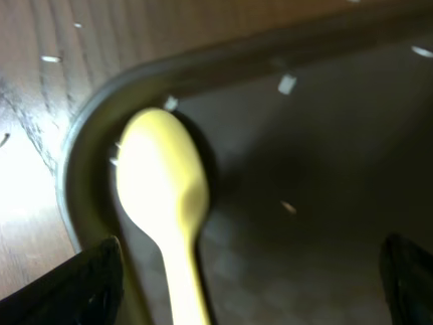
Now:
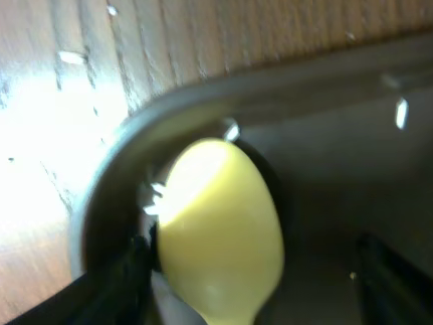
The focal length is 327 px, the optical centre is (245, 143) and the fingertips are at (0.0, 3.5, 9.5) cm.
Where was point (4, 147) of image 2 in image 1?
[2, 125]
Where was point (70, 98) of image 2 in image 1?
[50, 88]
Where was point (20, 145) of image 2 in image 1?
[14, 123]
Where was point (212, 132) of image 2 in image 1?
[155, 104]
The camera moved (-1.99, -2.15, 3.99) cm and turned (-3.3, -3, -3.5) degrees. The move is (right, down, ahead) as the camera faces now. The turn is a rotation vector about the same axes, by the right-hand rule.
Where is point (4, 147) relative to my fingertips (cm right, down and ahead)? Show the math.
In image 1: (2, 125)
Lens distortion: small
Without the rotation = (2, 125) rotated by (3.3, 3, 3.5) degrees = (28, 93)
Shift in y = 93 - 147 = -54 px
Pixels from centre = 93 - 143 = -50 px
Depth = (focal length * move down - pixels from centre * move ahead) / shift = (327 * (-2.15) - (-50) * 3.99) / (-54) = (-703.05 - (-199.5)) / (-54) = -503.55 / (-54) = 9.3 cm
Right of the camera = (x - centre x) * depth / focal length = (4 - 245) * 9.3 / 327 = -6.9 cm
Down from the camera = (y - centre y) * depth / focal length = (147 - 143) * 9.3 / 327 = 0.1 cm
Offset = (right, down, depth) - fingertips = (-6.9, 0.1, 9.3) - (0.0, 3.5, 9.5) = (-6.9, -3.4, -0.2) cm
Would the fingertips close on that exact spot? no
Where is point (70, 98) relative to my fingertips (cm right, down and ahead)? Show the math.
In image 1: (50, 88)
Lens distortion: small
Without the rotation = (50, 88) rotated by (3.3, 3, 3.5) degrees = (74, 59)
Shift in y = 59 - 98 = -39 px
Pixels from centre = 59 - 143 = -84 px
Depth = (focal length * move down - pixels from centre * move ahead) / shift = (327 * (-2.15) - (-84) * 3.99) / (-39) = (-703.05 - (-335.16)) / (-39) = -367.89 / (-39) = 9.4 cm
Right of the camera = (x - centre x) * depth / focal length = (70 - 245) * 9.4 / 327 = -5.0 cm
Down from the camera = (y - centre y) * depth / focal length = (98 - 143) * 9.4 / 327 = -1.3 cm
Offset = (right, down, depth) - fingertips = (-5.0, -1.3, 9.4) - (0.0, 3.5, 9.5) = (-5.0, -4.8, -0.1) cm
Would the fingertips close on that exact spot? no
